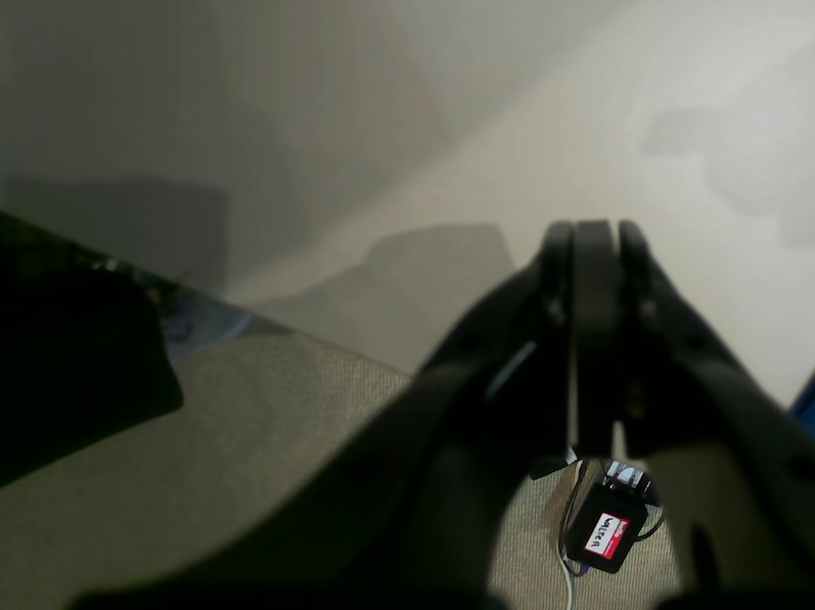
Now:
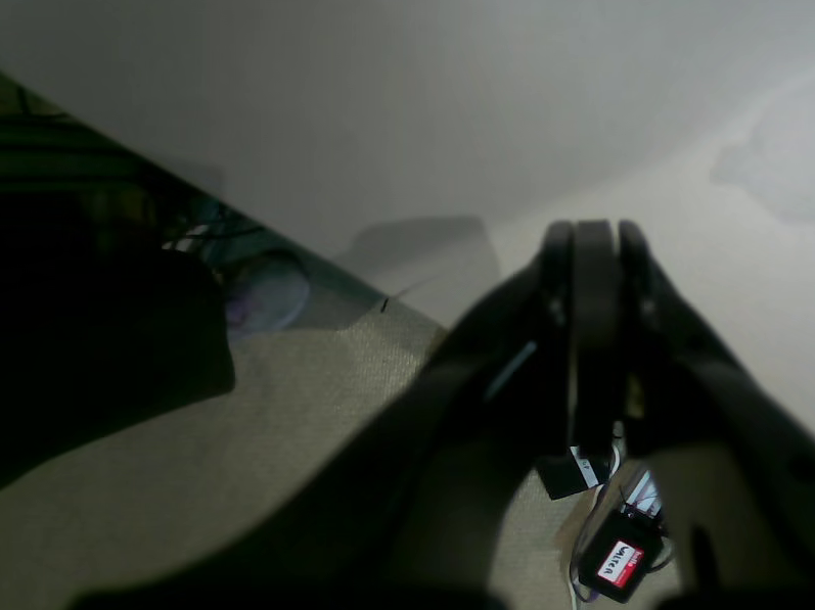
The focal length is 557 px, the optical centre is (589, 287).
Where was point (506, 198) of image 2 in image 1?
[289, 155]
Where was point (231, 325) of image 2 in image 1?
[173, 340]
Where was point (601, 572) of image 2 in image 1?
[589, 546]
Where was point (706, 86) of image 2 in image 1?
[501, 3]
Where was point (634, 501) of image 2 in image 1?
[614, 472]
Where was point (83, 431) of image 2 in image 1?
[21, 463]
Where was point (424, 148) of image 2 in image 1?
[184, 106]
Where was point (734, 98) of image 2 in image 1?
[537, 14]
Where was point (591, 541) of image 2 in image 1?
[576, 516]
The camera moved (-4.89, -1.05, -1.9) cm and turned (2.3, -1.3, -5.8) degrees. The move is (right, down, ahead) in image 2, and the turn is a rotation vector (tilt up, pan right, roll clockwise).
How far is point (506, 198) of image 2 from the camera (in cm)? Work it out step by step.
Same point in image 1: (289, 155)
Lens distortion: small
Without the rotation = (289, 155) rotated by (-2.3, 1.3, 5.8) degrees = (321, 151)
Disparity in x = 321 - 506 = -185 px
Pixels from centre = 321 - 589 = -268 px
Depth = (focal length · move right - pixels from centre · move ahead) / disparity = (557 · (-4.89) - (-268) · (-1.9)) / (-185) = (-2723.73 - 509.2) / (-185) = -3232.93 / (-185) = 17.5 cm
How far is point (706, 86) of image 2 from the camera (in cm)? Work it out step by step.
Same point in image 1: (501, 3)
Lens distortion: small
Without the rotation = (501, 3) rotated by (-2.3, 1.3, 5.8) degrees = (543, 25)
Disparity in x = 543 - 706 = -163 px
Pixels from centre = 543 - 589 = -46 px
Depth = (focal length · move right - pixels from centre · move ahead) / disparity = (557 · (-4.89) - (-46) · (-1.9)) / (-163) = (-2723.73 - 87.4) / (-163) = -2811.13 / (-163) = 17.2 cm
